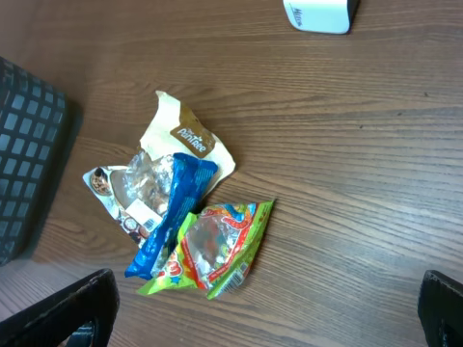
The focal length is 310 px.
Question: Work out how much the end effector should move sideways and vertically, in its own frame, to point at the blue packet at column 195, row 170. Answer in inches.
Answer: Left 4.1 inches, down 4.4 inches

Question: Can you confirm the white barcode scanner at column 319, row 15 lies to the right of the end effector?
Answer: Yes

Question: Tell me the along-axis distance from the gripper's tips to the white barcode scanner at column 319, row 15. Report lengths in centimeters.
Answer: Approx. 38.1 centimeters

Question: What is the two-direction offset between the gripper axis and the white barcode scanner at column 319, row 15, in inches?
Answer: Right 2.6 inches, up 3.5 inches

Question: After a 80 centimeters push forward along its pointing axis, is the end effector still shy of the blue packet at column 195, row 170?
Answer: No

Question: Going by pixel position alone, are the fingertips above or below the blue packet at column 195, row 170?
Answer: Below

